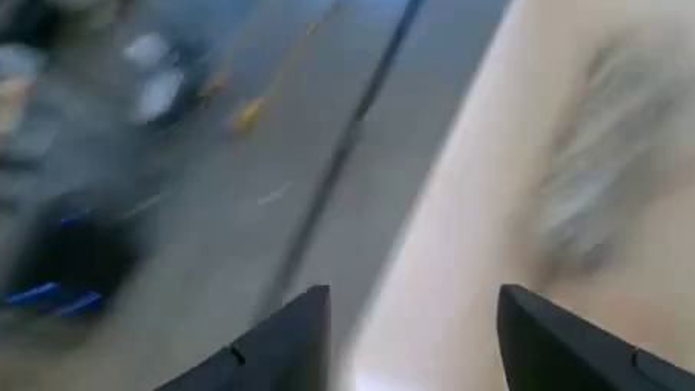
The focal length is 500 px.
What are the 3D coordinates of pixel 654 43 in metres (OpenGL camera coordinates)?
(0.246, 0.121, -0.396)

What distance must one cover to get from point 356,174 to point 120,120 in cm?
177.9

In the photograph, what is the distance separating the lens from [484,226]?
1.233 feet

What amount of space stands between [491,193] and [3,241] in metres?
2.72

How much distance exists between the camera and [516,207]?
15.73 inches

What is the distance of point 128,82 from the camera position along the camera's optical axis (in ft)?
10.31

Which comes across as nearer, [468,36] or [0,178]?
[468,36]

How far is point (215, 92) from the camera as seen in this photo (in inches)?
109.98

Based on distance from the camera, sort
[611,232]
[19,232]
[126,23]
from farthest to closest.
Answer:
1. [126,23]
2. [19,232]
3. [611,232]

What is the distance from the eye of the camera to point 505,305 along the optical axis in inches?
3.84

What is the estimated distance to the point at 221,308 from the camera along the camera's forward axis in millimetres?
2022

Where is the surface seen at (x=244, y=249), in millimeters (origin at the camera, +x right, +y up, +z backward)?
(-432, -229, -2094)

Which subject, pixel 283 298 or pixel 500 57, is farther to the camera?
pixel 283 298

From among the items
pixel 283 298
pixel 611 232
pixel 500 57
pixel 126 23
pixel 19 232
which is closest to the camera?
pixel 500 57

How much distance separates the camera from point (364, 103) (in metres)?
2.05

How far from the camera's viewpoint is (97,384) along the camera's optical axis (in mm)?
2311

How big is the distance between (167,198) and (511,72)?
251.1 centimetres

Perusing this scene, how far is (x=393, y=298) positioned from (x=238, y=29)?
2.87 meters

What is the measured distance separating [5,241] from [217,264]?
1.11 meters

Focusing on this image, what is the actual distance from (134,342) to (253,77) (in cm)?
142.8

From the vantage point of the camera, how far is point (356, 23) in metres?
2.32

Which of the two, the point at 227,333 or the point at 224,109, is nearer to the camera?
the point at 227,333

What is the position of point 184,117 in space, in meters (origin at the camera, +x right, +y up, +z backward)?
(-0.925, 0.441, -2.884)
